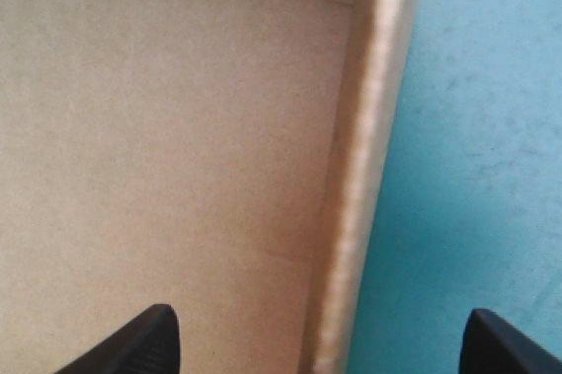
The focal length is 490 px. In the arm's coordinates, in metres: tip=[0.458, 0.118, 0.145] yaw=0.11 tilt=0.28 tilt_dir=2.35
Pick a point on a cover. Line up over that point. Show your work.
Cover: pixel (354, 177)
Spot straight below the gripper: (346, 278)
Error right in the image ≈ 0.002 m
Error up in the image ≈ 0.038 m
Image right, in the arm's axes = (cos(yaw), sin(yaw)) = (cos(0.11), sin(0.11)) = (0.994, 0.110)
Image up, in the arm's axes = (-sin(yaw), cos(yaw)) = (-0.110, 0.994)
Move = error right * image right + error up * image up = 0.002 * (0.994, 0.110) + 0.038 * (-0.110, 0.994) = (-0.002, 0.038) m
Target = tip + move = (0.458, 0.118) + (-0.002, 0.038) = (0.456, 0.156) m
Distance to move = sqrt((-0.002)^2 + 0.038^2) = 0.038 m
Lined up before moving (within 0.02 m)? 0.038 >= 0.02, so no
